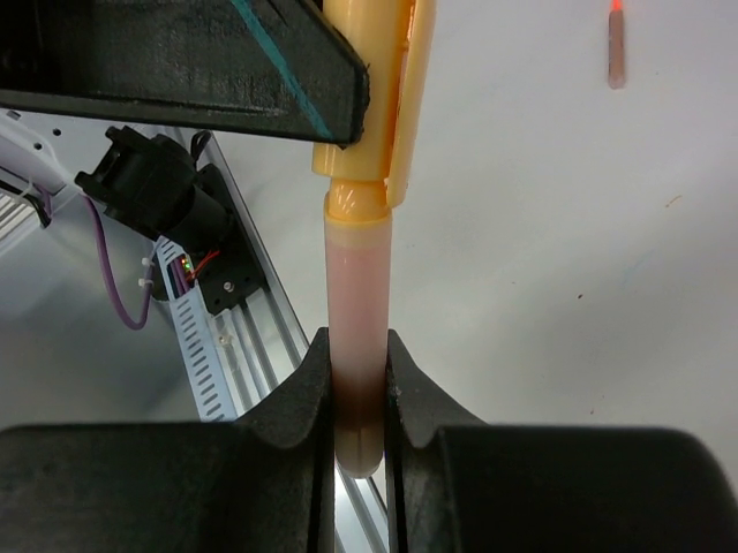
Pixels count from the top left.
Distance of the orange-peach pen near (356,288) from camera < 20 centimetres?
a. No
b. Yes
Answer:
b. Yes
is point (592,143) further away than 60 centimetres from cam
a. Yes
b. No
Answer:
b. No
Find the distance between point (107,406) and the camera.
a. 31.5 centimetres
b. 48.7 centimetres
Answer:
b. 48.7 centimetres
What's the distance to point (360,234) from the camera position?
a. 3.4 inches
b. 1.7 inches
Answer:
a. 3.4 inches
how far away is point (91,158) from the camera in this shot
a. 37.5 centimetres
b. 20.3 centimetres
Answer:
a. 37.5 centimetres
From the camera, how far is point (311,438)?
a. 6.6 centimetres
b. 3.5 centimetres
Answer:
a. 6.6 centimetres
